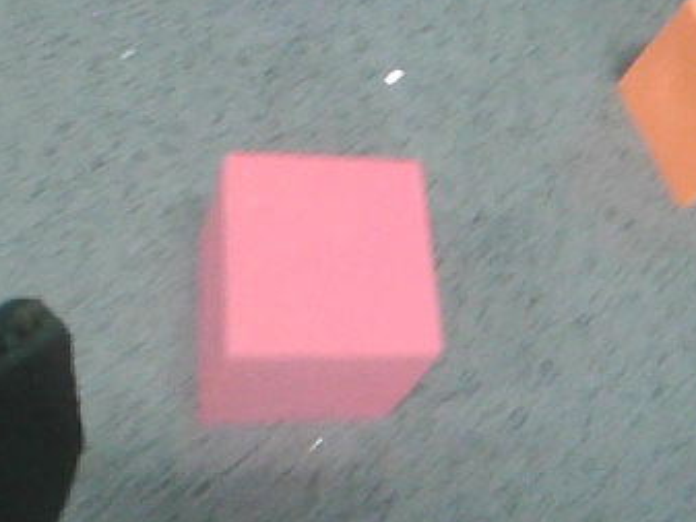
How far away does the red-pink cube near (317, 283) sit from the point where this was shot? Roughly 28.3 cm.
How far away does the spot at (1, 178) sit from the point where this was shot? Roughly 34.1 cm.
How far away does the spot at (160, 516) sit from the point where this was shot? Roughly 30.8 cm.
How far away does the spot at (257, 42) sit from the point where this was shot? Roughly 38.7 cm.
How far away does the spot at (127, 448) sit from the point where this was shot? Roughly 31.4 cm.
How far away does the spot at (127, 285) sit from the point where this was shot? Roughly 33.5 cm.
